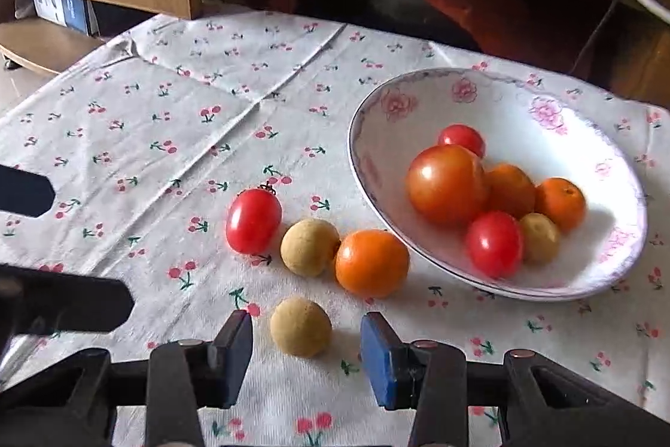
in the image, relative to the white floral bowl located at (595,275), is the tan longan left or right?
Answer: left
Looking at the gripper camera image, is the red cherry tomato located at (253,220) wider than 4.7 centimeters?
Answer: no
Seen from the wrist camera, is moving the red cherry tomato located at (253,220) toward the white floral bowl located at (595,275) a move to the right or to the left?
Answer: right
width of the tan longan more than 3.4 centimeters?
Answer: no
